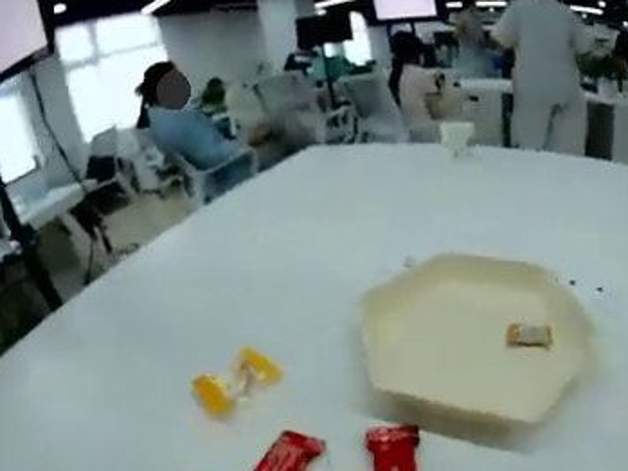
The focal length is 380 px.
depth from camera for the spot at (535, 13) It's roughly 153 cm from the lens.
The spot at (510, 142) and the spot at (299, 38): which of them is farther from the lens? It's the spot at (299, 38).
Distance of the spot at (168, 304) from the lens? 46 cm, roughly.
